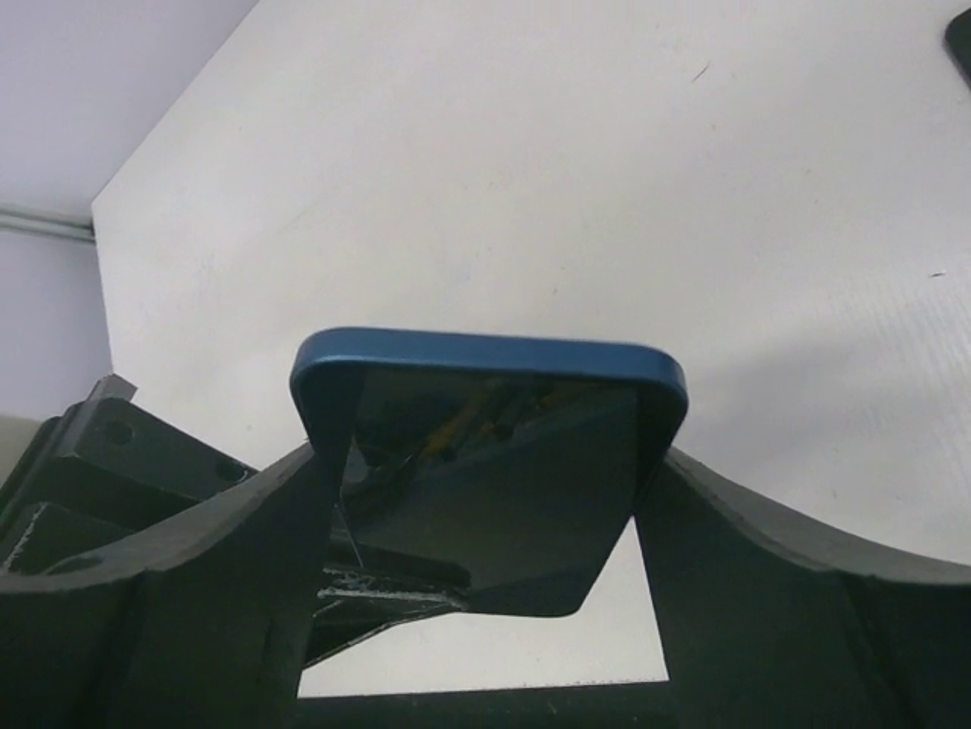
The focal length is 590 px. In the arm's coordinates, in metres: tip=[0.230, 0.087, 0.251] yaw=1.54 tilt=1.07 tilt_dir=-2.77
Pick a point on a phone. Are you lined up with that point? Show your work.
Phone: at (493, 365)
Spot straight below the gripper: (481, 442)
Offset right in the picture ≈ 0.030 m
Offset up in the picture ≈ 0.017 m
Picture right, in the arm's axes = (cos(yaw), sin(yaw)) = (cos(1.54), sin(1.54)) = (0.031, 1.000)
Picture up, in the arm's axes = (-sin(yaw), cos(yaw)) = (-1.000, 0.031)
Move = offset right * picture right + offset up * picture up = 0.030 * (0.031, 1.000) + 0.017 * (-1.000, 0.031) = (-0.016, 0.031) m
Goal = tip + move = (0.230, 0.087) + (-0.016, 0.031) = (0.214, 0.118) m
Length of the move = sqrt((-0.016)^2 + 0.031^2) = 0.035 m
Lined up (within 0.02 m)? 0.035 >= 0.02, so no
